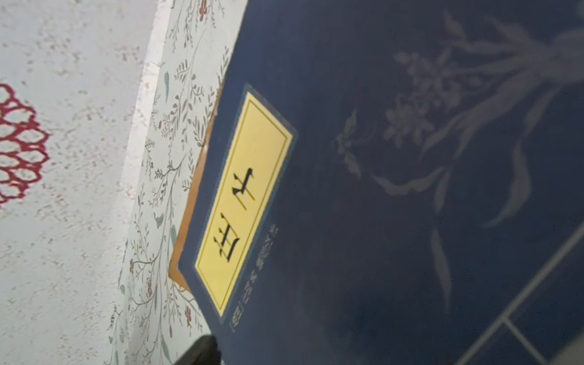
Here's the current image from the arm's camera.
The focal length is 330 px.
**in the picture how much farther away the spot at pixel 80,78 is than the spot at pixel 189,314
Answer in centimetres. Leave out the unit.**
9.0

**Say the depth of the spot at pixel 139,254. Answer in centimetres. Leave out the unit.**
40.3

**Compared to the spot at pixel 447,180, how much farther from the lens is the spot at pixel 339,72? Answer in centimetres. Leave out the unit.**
2.4

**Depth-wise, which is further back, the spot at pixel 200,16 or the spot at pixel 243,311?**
spot at pixel 200,16

